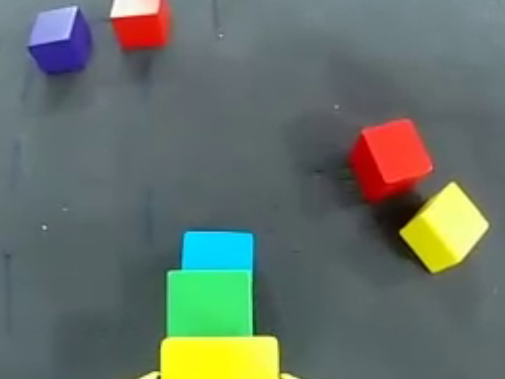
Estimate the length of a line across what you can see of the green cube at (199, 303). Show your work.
Real size ≈ 3.0 cm
Endpoints: (167, 303), (251, 303)
Size in the image = 251 - 167 = 84 px
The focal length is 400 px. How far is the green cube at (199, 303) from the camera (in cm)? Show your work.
Distance = focal length * real size / size in the image = 400 * 3.0 / 84 = 14.3 cm
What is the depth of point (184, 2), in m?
0.25
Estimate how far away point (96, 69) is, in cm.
23.9
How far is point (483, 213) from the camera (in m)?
0.20
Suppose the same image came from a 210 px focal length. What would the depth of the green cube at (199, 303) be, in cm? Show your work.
Distance = focal length * real size / size in the image = 210 * 3.0 / 84 = 7.5 cm
